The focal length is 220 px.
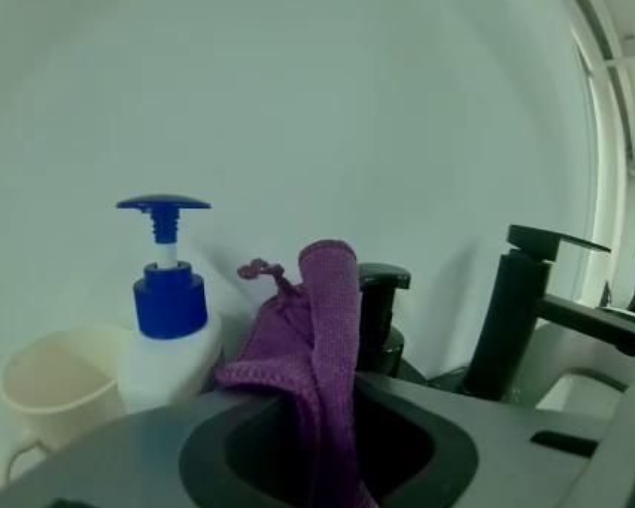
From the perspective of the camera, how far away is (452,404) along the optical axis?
0.203ft

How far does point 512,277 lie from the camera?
166 mm

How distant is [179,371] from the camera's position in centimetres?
7.0

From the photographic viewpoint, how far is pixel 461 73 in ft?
0.55

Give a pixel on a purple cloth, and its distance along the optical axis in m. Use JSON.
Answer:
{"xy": [331, 312], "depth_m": 0.092}

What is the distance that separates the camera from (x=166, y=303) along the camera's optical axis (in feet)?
0.25

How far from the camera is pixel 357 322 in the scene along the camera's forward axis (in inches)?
3.70

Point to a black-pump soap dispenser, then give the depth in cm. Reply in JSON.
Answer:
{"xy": [383, 315], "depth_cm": 14.1}

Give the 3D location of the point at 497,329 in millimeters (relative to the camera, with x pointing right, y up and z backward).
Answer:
(171, -71, -175)

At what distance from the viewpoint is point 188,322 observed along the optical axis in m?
0.08

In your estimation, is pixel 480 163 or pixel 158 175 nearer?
pixel 158 175

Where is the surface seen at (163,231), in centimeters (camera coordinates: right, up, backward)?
(-5.9, 0.9, -7.6)

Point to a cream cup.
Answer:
[55, 391]

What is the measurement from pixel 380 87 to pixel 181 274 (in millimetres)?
181

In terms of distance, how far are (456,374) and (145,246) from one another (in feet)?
1.06

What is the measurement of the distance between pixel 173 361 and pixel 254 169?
11.1 centimetres

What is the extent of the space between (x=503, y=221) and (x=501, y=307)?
0.377 feet

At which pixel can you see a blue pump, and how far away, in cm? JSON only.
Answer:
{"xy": [167, 312], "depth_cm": 7.6}

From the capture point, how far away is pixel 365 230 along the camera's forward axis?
0.16m

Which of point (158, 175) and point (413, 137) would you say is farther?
point (413, 137)

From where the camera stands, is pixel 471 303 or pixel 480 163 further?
pixel 471 303
